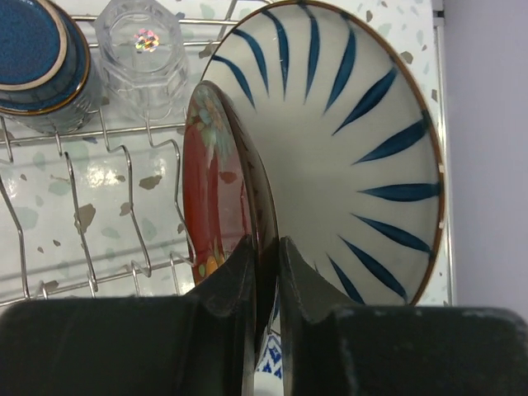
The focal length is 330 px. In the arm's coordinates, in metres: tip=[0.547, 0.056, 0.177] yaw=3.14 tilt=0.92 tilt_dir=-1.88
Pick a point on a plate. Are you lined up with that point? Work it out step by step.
Plate: pixel (331, 106)
Where the gripper would land if lowered vertically: (205, 220)
Error right in the picture ≈ 0.038 m
Error up in the picture ≈ 0.068 m
Picture right, in the arm's axes = (cos(yaw), sin(yaw)) = (cos(3.14), sin(3.14)) = (-1.000, 0.002)
Picture up, in the arm's axes = (-sin(yaw), cos(yaw)) = (-0.002, -1.000)
Move = error right × picture right + error up × picture up = 0.038 × (-1.000, 0.002) + 0.068 × (-0.002, -1.000) = (-0.038, -0.068) m
Goal = tip + move = (0.547, 0.056) + (-0.038, -0.068) = (0.509, -0.012) m
Distance to move = √((-0.038)² + (-0.068)²) = 0.078 m
Lined up (within 0.02 m)? 0.078 ≥ 0.02, so no
